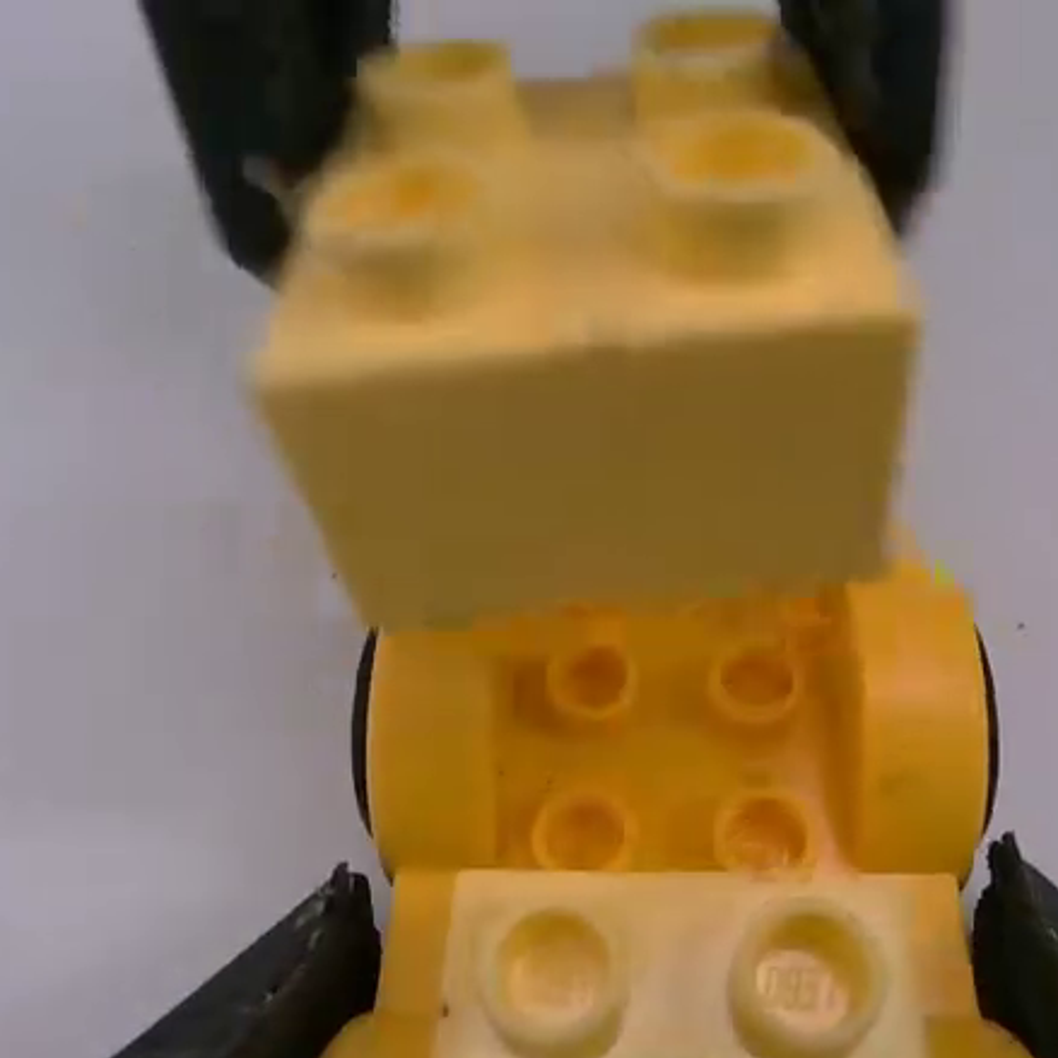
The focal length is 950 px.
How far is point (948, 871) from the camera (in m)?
0.079
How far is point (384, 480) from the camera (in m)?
0.052
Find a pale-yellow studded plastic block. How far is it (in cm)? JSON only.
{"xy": [591, 343], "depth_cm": 4.7}
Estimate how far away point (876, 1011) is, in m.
0.065
